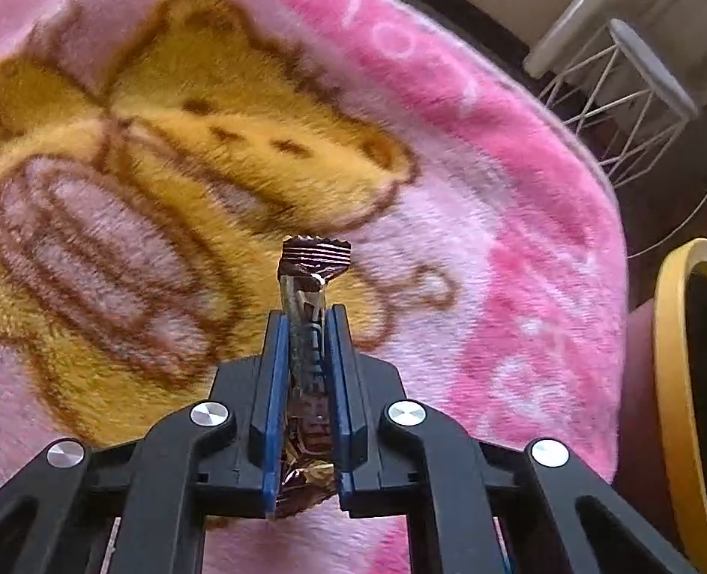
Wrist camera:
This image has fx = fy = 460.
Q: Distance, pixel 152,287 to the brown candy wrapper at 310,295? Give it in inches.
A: 2.0 inches
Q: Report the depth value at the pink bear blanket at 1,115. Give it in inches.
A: 5.2 inches
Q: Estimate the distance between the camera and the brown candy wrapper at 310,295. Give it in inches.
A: 5.1 inches
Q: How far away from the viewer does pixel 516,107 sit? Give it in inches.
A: 10.8 inches
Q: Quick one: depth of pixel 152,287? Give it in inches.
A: 5.4 inches
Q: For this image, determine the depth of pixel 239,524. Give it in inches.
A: 4.8 inches
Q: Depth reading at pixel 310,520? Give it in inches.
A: 5.2 inches
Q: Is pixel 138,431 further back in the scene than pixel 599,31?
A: no
